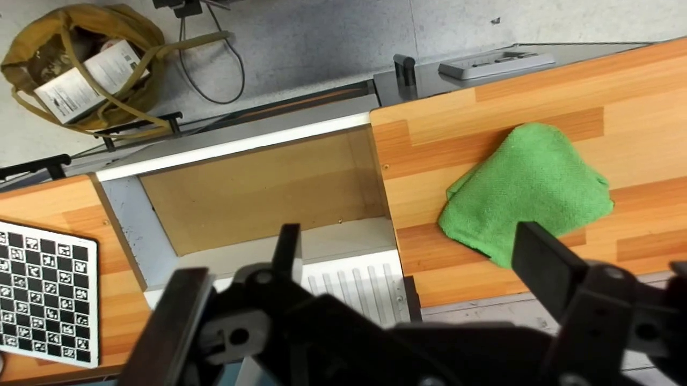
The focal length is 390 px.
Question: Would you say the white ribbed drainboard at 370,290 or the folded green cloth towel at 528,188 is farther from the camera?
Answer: Of the white ribbed drainboard at 370,290 and the folded green cloth towel at 528,188, the camera is farther from the white ribbed drainboard.

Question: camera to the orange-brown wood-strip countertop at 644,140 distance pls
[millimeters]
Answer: The orange-brown wood-strip countertop at 644,140 lies at roughly 389 mm from the camera.

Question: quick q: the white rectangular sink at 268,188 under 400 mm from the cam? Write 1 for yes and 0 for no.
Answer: 0

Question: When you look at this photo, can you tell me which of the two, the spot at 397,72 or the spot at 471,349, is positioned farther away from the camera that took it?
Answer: Of the spot at 397,72 and the spot at 471,349, the one farther from the camera is the spot at 397,72.

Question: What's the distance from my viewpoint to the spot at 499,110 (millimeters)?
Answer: The depth at the spot at 499,110 is 390 mm.

